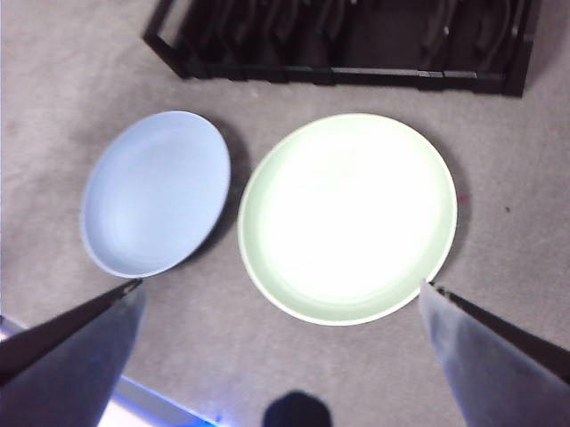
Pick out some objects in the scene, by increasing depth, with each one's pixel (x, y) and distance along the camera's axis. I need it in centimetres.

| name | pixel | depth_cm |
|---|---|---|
| black dish rack | [474, 45] | 38.2 |
| light green plate | [343, 221] | 38.5 |
| light blue plate | [161, 187] | 48.1 |

